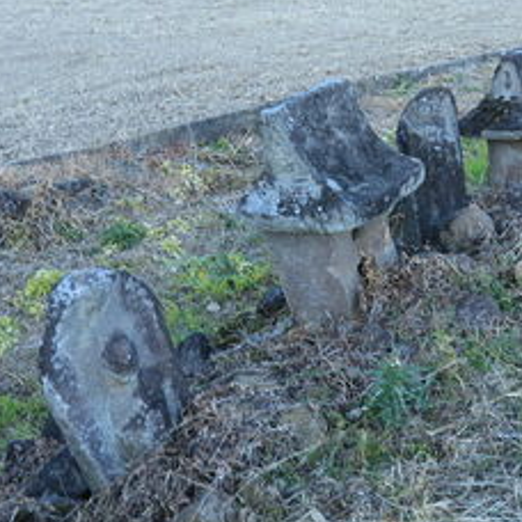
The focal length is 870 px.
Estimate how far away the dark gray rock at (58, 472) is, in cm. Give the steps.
Edges: (25, 491), (91, 491)
Physical span ≈ 15.1 cm
Span in the image = 91 − 25 = 66 px
Depth = focal length × physical span ÷ span in the image = 870 × 15.1 ÷ 66 = 199.0 cm
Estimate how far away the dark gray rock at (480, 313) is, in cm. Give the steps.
Edges: (455, 311), (500, 311)
Physical span ≈ 13.9 cm
Span in the image = 500 − 455 = 45 px
Depth = focal length × physical span ÷ span in the image = 870 × 13.9 ÷ 45 = 268.7 cm
